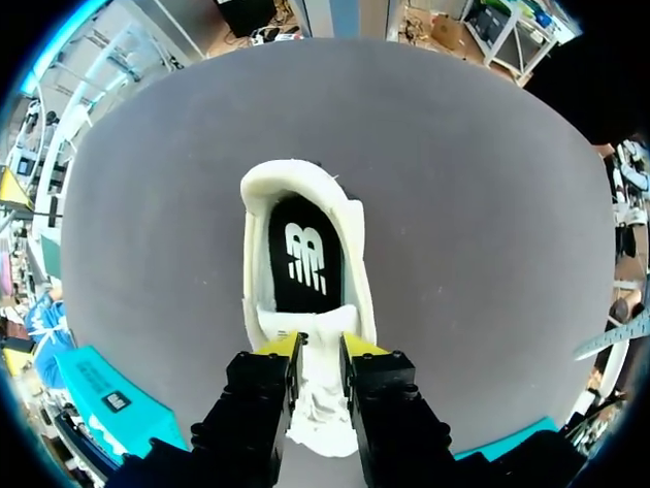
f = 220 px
Question: Along the viewing direction, how far away is the insole at 299,255? In mm, please.
Answer: 175 millimeters.

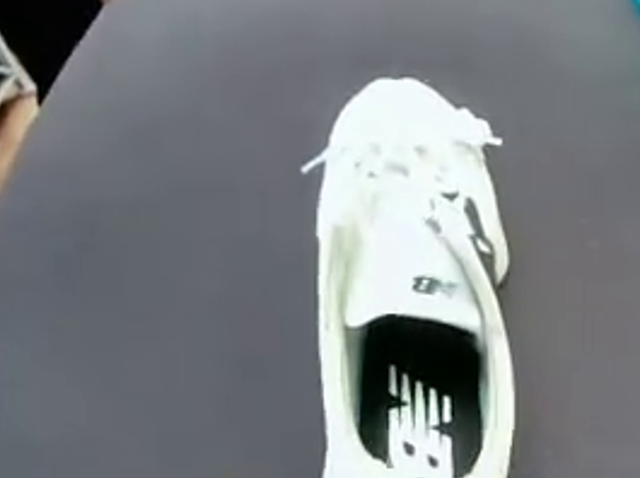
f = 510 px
Question: Along the viewing direction, how far away is the dark insole at 423,414? In mm, please.
Answer: 224 millimeters.

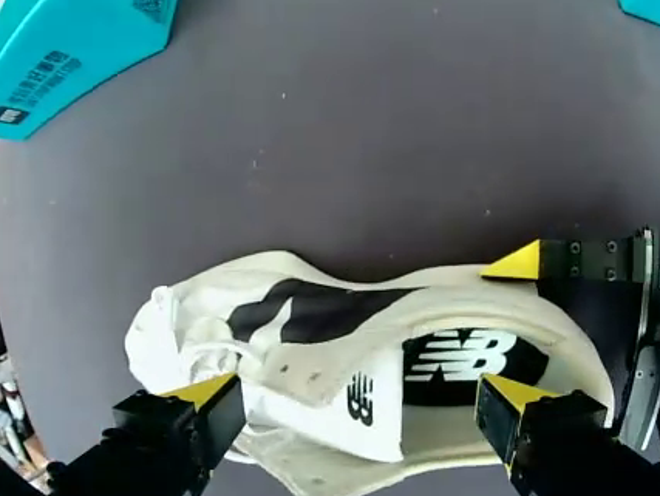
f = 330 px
Question: Along the viewing direction, how far away is the shoe at 381,340? In mm, please.
Answer: 112 millimeters.

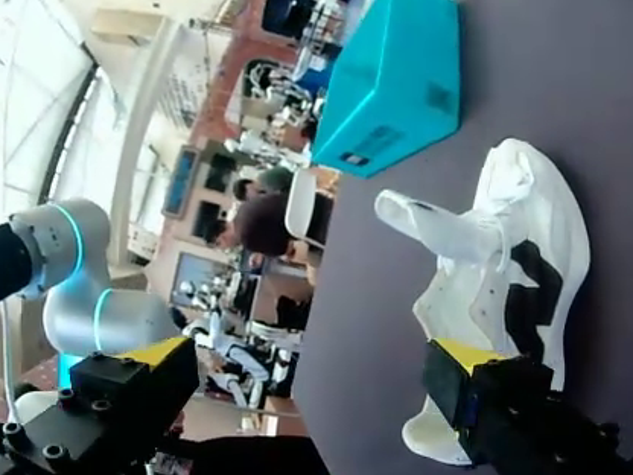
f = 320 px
Question: Along the viewing direction, how far away is the white shoe at 502,285? In mm, please.
Answer: 191 millimeters.

